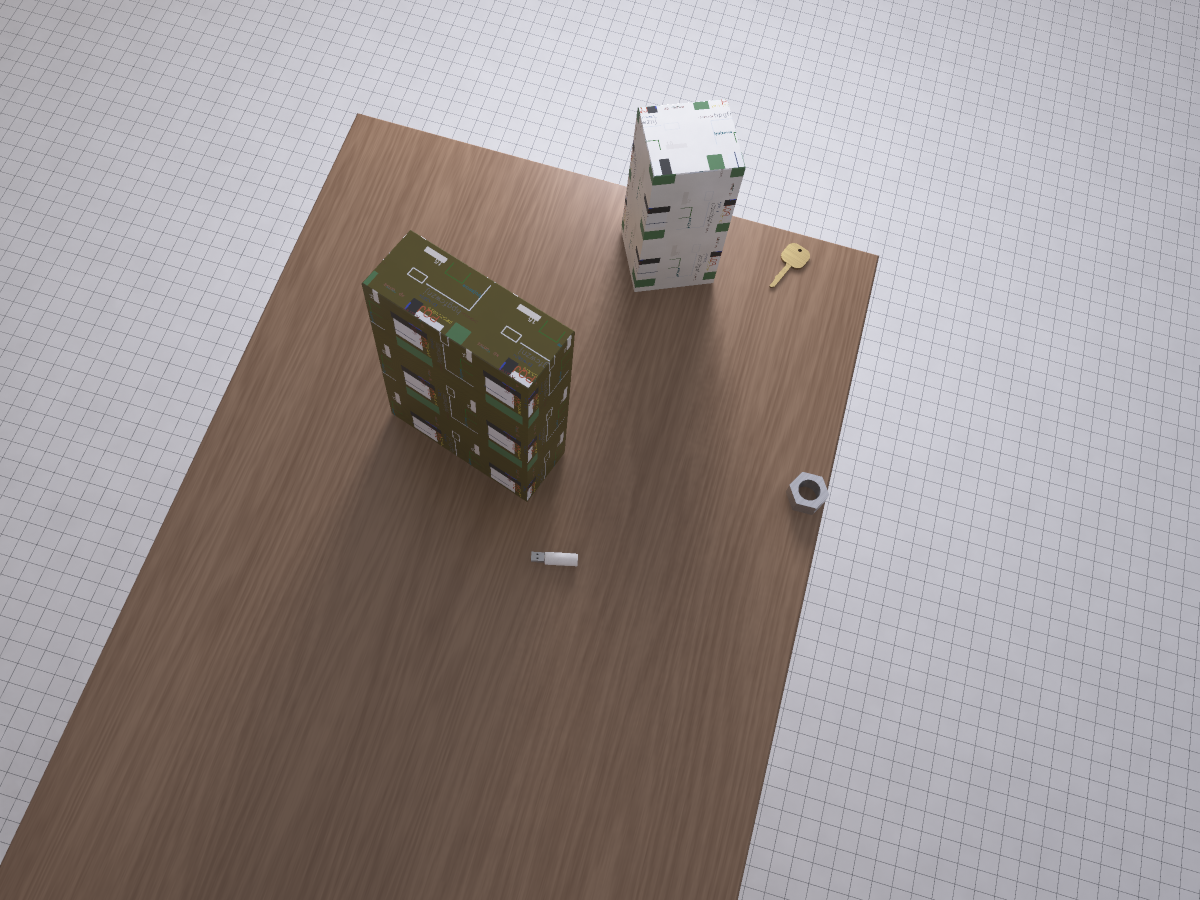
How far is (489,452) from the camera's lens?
100.0cm

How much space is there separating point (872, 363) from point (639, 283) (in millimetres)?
894

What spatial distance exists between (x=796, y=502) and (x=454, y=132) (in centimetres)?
126.1

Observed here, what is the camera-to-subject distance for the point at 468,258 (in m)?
1.148

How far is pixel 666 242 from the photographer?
1071mm

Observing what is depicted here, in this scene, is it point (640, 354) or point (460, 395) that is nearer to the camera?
point (460, 395)

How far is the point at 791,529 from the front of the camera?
3.453 feet

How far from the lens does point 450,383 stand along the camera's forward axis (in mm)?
925

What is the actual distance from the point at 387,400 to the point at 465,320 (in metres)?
0.244

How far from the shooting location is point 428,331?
866 mm

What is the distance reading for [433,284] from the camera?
0.872 meters

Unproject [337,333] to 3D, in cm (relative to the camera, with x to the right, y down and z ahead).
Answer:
(-24.9, -11.1, 110.5)

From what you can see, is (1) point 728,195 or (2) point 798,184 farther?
(2) point 798,184

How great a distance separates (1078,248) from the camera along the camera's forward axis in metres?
2.043

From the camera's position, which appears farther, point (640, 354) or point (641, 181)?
point (640, 354)

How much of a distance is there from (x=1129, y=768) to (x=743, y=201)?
3.586 feet

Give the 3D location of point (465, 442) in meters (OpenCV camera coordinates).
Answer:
(-0.118, -0.007, 1.016)
